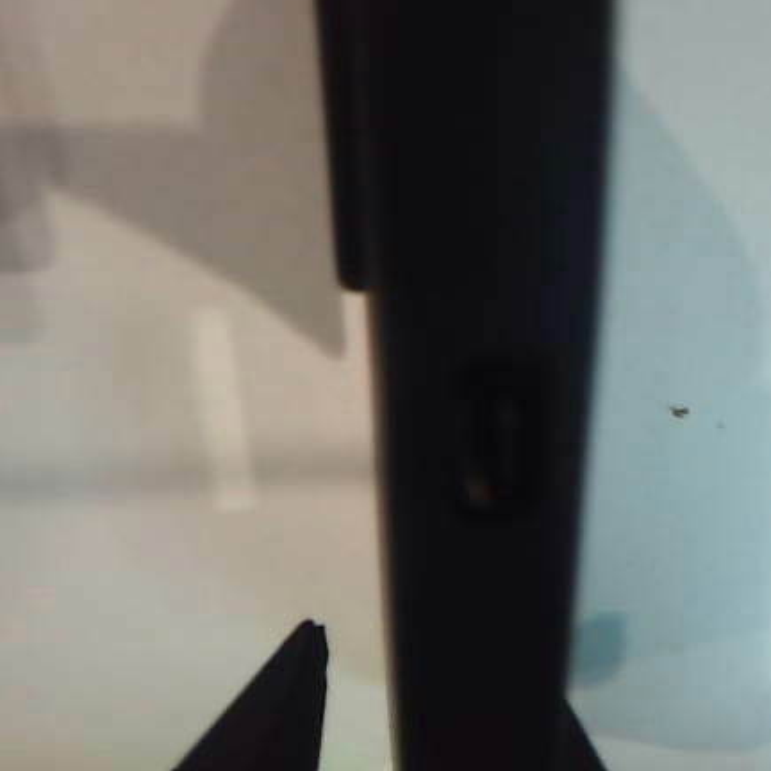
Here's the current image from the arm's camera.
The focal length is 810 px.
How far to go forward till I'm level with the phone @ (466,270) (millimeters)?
In the gripper's forward direction, the gap from the tips to the phone @ (466,270) measures 47 mm.

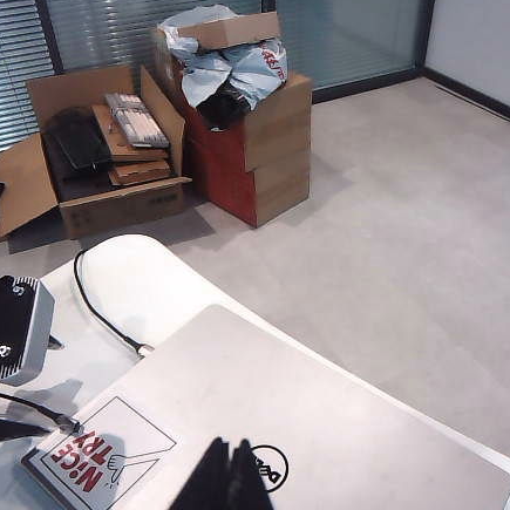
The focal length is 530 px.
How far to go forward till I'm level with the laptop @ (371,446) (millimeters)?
In the gripper's forward direction, the gap from the tips to the laptop @ (371,446) measures 231 mm.

